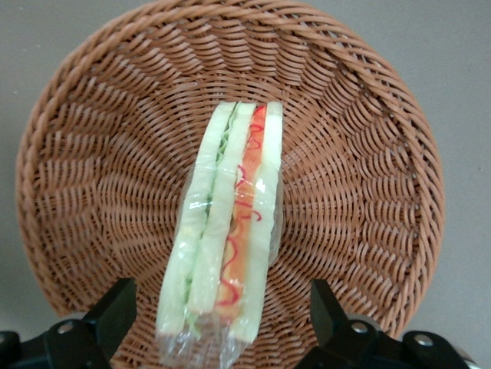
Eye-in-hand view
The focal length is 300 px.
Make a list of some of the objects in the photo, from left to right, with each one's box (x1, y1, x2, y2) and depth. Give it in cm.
1. brown wicker basket: [17, 0, 444, 368]; 24.1 cm
2. wrapped sandwich: [156, 102, 282, 368]; 13.3 cm

